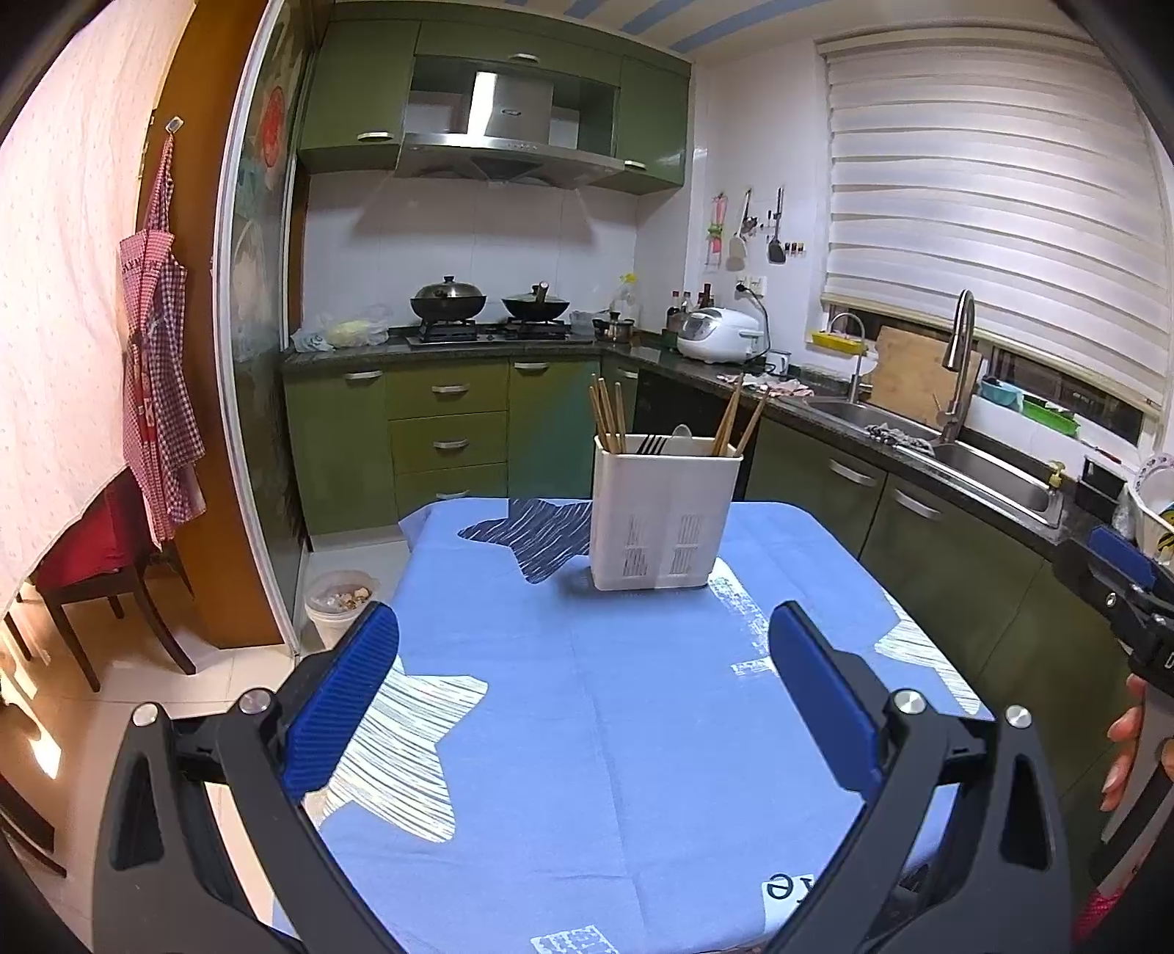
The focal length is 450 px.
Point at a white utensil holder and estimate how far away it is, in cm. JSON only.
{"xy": [658, 511], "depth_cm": 44.1}
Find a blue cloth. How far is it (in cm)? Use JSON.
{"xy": [633, 773], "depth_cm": 27.4}
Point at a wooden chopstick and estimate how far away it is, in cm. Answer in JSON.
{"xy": [739, 452], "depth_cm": 43.8}
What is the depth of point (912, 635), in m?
0.399
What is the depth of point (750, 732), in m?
0.306
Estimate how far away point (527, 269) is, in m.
2.077
